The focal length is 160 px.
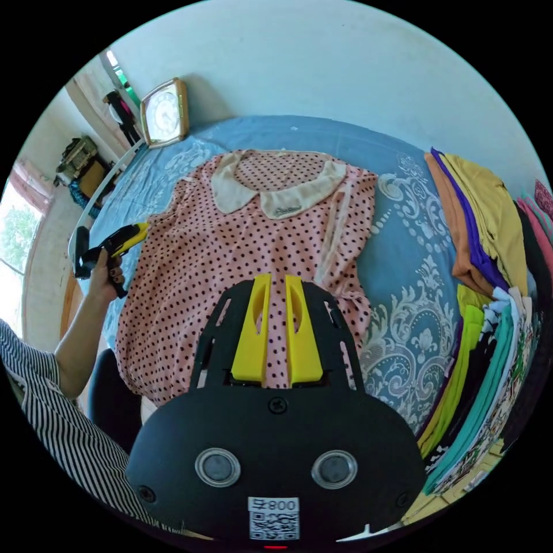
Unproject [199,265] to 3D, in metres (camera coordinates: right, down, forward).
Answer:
(-0.179, -0.038, 0.338)

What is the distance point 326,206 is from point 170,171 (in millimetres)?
687

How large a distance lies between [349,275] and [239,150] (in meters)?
0.516

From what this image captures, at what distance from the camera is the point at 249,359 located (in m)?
0.064

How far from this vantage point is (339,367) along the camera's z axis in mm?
61

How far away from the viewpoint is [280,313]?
0.289m

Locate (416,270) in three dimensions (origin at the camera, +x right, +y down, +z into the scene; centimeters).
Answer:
(30.1, -2.5, 27.9)

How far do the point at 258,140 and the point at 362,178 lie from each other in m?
0.422

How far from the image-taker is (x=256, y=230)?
1.151ft

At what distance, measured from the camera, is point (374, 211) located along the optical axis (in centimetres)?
33.1

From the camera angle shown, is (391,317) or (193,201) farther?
(193,201)

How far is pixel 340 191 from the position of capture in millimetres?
332

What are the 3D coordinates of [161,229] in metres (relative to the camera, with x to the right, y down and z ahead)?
(-0.351, -0.156, 0.392)

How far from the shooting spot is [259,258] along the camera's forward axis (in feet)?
1.086

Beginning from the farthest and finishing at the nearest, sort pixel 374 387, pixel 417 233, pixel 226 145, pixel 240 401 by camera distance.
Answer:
pixel 226 145 > pixel 417 233 > pixel 374 387 > pixel 240 401

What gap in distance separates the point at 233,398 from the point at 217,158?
2.007 feet

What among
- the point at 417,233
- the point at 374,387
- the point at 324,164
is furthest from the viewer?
the point at 324,164

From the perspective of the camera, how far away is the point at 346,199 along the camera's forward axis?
0.326 meters

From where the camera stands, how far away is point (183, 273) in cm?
34.5

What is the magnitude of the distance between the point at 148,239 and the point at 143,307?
0.206 metres

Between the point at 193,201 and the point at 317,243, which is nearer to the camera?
the point at 317,243

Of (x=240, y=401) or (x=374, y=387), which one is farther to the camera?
(x=374, y=387)

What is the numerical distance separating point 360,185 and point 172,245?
496 millimetres
